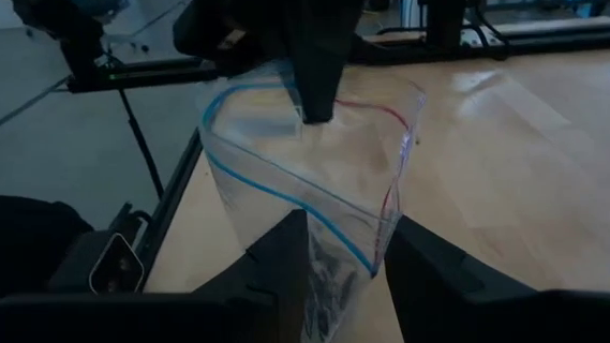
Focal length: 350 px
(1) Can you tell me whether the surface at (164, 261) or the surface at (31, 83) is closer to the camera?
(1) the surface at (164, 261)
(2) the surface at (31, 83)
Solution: 1
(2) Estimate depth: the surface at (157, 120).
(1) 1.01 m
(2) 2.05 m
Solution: 2
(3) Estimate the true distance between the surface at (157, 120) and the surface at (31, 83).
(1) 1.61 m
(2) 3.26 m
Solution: 1
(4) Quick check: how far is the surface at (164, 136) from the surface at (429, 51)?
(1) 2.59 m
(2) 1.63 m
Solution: 2
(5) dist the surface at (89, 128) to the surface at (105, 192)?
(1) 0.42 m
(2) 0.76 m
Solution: 2
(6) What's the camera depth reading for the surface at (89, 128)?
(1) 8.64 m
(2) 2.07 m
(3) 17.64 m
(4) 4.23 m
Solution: 2
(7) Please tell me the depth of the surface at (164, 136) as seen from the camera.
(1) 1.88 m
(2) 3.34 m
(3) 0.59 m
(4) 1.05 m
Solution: 1
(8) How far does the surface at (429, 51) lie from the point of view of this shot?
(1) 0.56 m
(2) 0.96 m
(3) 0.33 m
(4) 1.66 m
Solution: 1
